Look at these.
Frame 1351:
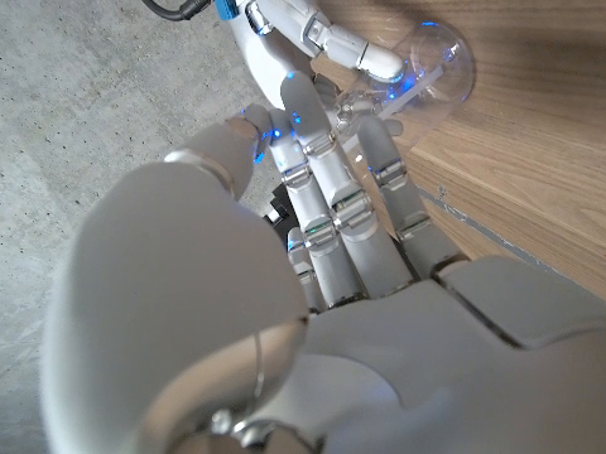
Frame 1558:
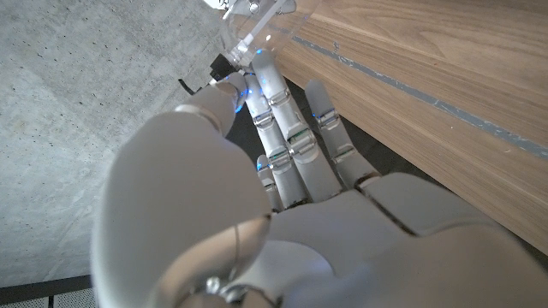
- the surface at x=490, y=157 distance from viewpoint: 27.7 cm
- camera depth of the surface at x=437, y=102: 27.5 cm
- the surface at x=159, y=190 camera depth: 4.8 cm
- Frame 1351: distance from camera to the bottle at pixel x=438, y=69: 20.4 cm
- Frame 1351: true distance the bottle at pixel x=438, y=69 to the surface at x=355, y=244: 16.6 cm
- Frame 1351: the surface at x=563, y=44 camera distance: 15.9 cm
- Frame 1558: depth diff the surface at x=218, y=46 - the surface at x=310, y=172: 70.0 cm
